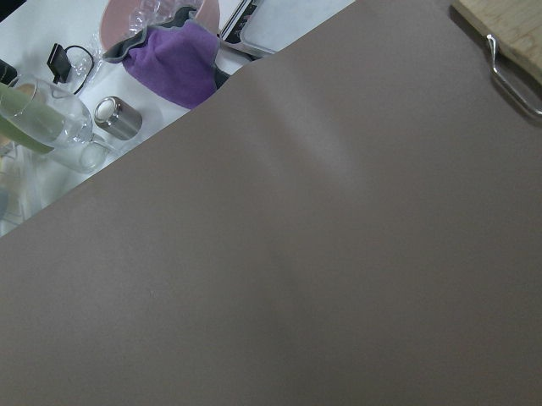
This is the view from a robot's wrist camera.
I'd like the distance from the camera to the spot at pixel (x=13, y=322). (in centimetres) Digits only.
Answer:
48.3
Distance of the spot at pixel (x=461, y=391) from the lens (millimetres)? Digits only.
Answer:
288
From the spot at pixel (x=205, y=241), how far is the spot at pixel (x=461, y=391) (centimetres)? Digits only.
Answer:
26.2
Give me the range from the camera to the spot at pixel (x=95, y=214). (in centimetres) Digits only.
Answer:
48.2
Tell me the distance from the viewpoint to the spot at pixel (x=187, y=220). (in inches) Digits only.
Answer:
16.8
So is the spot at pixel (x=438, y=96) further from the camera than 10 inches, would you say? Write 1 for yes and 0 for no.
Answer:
1
